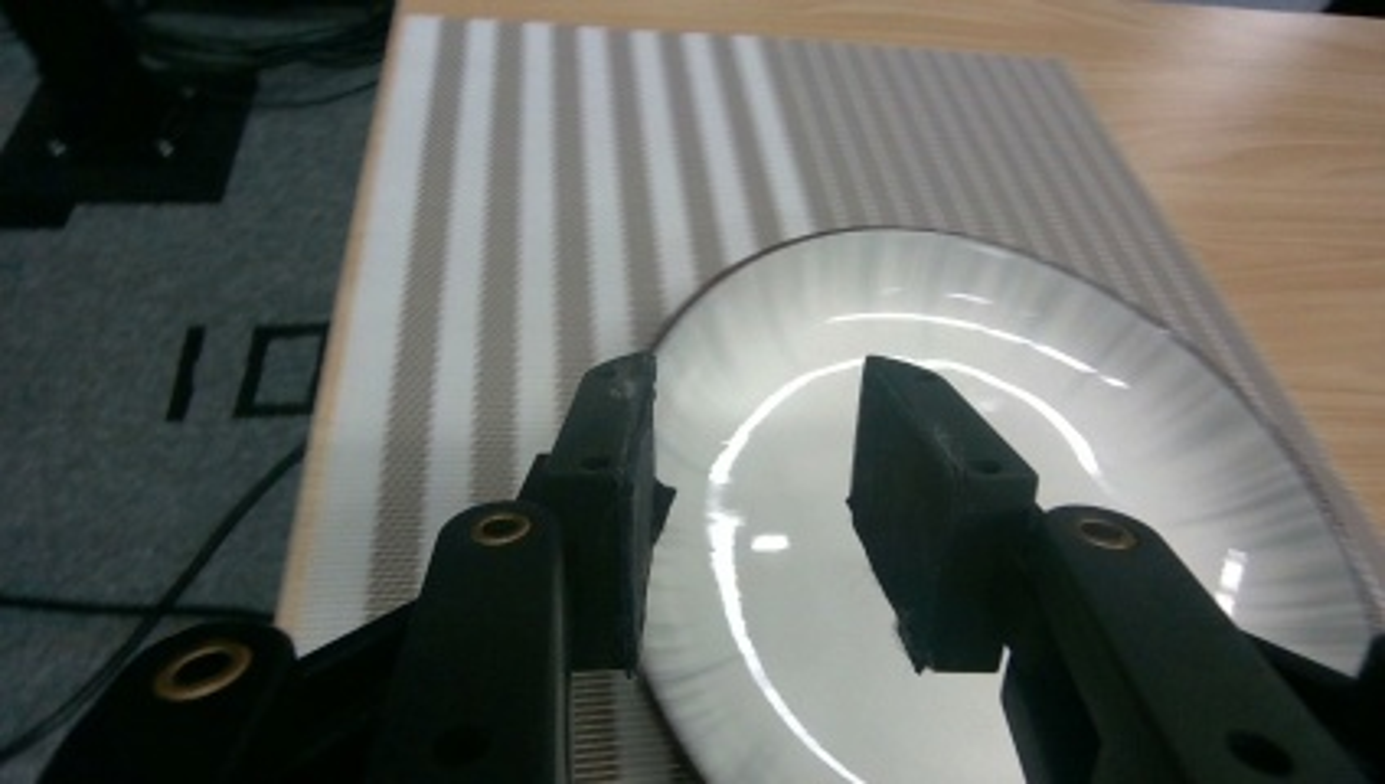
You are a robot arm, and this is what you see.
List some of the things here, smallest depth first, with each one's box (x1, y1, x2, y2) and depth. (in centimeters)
1. white plate: [644, 229, 1369, 784]; 16.4 cm
2. striped placemat: [281, 16, 1382, 781]; 24.5 cm

